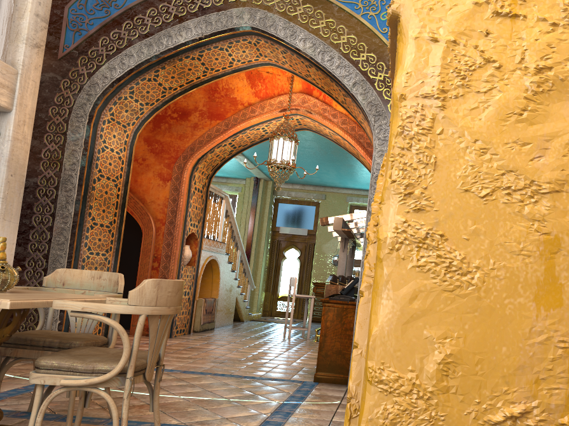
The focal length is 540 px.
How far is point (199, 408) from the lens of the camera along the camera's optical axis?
5.08m

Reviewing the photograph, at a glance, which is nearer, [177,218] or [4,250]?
[4,250]

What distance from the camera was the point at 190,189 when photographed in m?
10.9

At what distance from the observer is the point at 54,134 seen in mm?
7703

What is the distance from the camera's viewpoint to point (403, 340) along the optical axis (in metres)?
0.92

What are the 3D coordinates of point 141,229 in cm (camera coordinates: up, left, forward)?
(-36, 276, 1164)

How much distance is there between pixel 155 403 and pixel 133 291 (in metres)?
0.94

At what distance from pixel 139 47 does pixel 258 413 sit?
492 cm

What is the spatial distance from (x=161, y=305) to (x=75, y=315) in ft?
1.45

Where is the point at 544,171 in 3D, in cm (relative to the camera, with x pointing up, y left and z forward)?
(8, -46, 91)

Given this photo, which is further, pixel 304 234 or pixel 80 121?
pixel 304 234

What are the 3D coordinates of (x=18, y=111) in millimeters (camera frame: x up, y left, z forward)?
(860, 2269, 5423)

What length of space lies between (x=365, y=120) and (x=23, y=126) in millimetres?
3780

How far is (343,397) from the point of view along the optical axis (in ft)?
19.3

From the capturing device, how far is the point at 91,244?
25.6 feet

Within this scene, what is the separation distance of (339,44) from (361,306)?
656cm

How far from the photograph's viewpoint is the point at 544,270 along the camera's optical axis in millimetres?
887

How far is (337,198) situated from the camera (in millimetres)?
18021

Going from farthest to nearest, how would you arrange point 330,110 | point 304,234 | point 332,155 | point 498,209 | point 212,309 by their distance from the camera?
point 304,234
point 332,155
point 212,309
point 330,110
point 498,209

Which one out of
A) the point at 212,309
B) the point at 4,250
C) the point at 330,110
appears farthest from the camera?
the point at 212,309

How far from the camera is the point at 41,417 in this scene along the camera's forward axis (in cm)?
332

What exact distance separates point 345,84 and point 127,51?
9.10 ft

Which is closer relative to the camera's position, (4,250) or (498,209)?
(498,209)
